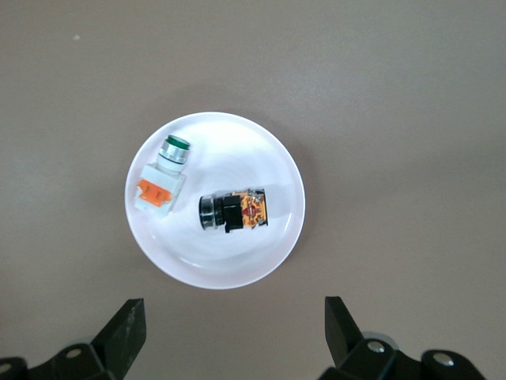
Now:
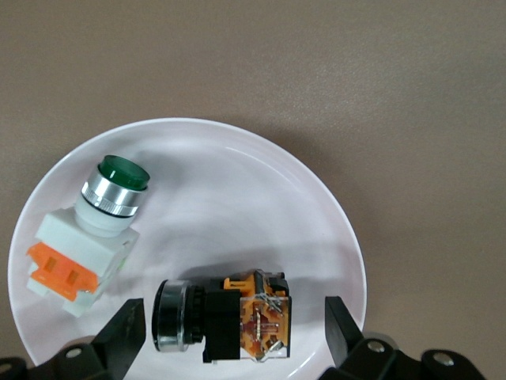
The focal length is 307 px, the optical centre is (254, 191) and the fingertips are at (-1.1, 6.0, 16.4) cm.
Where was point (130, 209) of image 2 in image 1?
[183, 159]
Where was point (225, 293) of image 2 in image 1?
[232, 196]
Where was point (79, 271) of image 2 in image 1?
[161, 191]
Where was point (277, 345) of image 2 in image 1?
[261, 219]
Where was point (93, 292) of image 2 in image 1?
[169, 202]
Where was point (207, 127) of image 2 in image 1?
[216, 116]
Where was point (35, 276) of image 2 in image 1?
[141, 196]
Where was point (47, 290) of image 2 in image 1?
[146, 203]
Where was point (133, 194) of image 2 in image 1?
[183, 151]
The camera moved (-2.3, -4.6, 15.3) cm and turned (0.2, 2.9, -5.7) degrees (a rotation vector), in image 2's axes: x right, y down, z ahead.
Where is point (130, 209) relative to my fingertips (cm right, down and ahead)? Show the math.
Match in image 1: (183, 159)
Lens distortion: small
With the camera's turn undone = (183, 159) rotated by (-0.2, -2.9, 5.7) degrees = (170, 152)
Shift in y = 152 − 209 = -57 px
Pixels from centre = 152 − 191 = -39 px
Depth = (focal length × move down − pixels from centre × move ahead) ÷ shift = (307 × (-4.6) − (-39) × 15.3) ÷ (-57) = (-1412.2 − (-596.7)) ÷ (-57) = -815.5 ÷ (-57) = 14.3 cm
Right of the camera = (x − centre x) × depth ÷ focal length = (130 − 254) × 14.3 ÷ 307 = -5.8 cm
Down from the camera = (y − centre y) × depth ÷ focal length = (209 − 191) × 14.3 ÷ 307 = 0.8 cm
From the fingertips = (right, down, depth) − fingertips = (-5.8, 0.8, 14.3) − (-1.1, 6.0, 16.4) = (-4.7, -5.2, -2.1) cm
If I closed now, would that point be between the fingertips? no
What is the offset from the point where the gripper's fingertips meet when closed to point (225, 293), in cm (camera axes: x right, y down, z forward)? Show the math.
Match in image 1: (232, 196)
Lens distortion: small
With the camera's turn undone = (232, 196) rotated by (-0.2, -2.9, 5.7) degrees = (216, 194)
Shift in y = 194 − 293 = -99 px
Pixels from centre = 194 − 191 = 3 px
Depth = (focal length × move down − pixels from centre × move ahead) ÷ shift = (307 × (-4.6) − 3 × 15.3) ÷ (-99) = (-1412.2 − 45.9) ÷ (-99) = -1458.1 ÷ (-99) = 14.7 cm
Right of the camera = (x − centre x) × depth ÷ focal length = (225 − 254) × 14.7 ÷ 307 = -1.4 cm
Down from the camera = (y − centre y) × depth ÷ focal length = (293 − 191) × 14.7 ÷ 307 = 4.9 cm
From the fingertips = (right, down, depth) − fingertips = (-1.4, 4.9, 14.7) − (-1.1, 6.0, 16.4) = (-0.3, -1.1, -1.7) cm
If I closed now, would that point be between the fingertips? maybe
